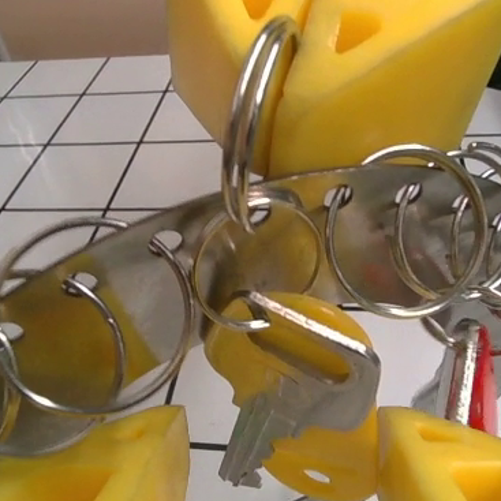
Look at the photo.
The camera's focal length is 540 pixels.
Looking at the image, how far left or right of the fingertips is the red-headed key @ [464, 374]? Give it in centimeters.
3 centimeters right

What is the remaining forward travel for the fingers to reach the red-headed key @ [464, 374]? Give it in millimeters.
around 11 millimeters

